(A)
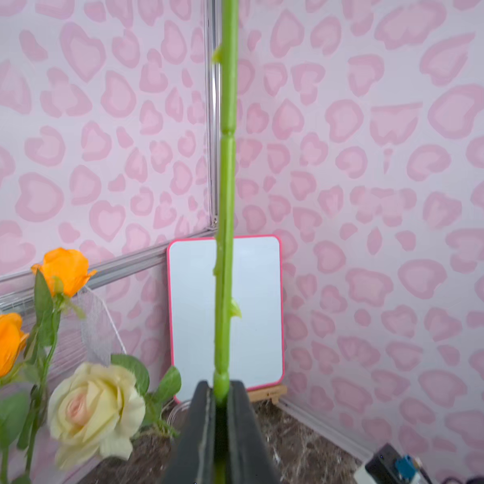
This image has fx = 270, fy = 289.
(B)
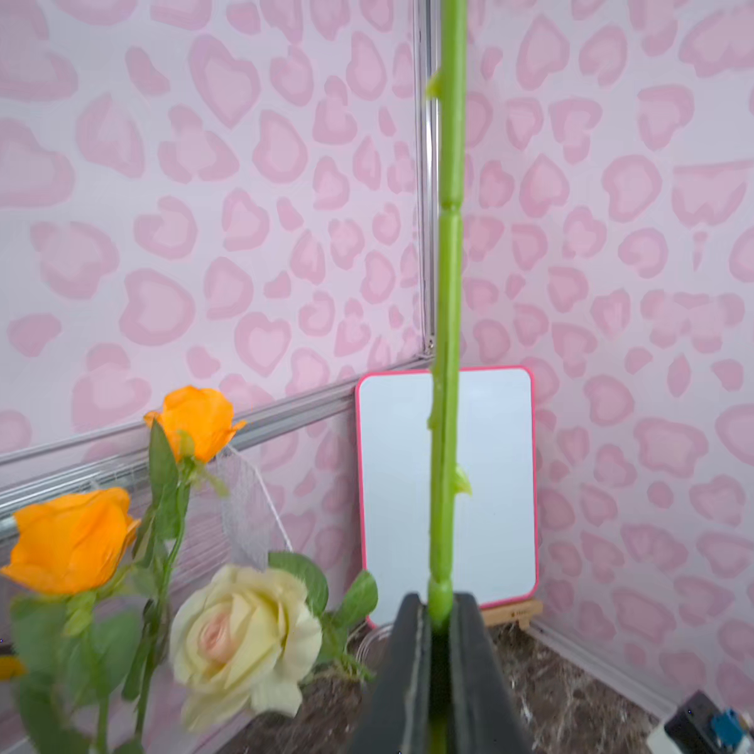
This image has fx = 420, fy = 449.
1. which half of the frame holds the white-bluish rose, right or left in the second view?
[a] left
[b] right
[a] left
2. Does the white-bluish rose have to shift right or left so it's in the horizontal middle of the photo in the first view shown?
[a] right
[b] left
[a] right
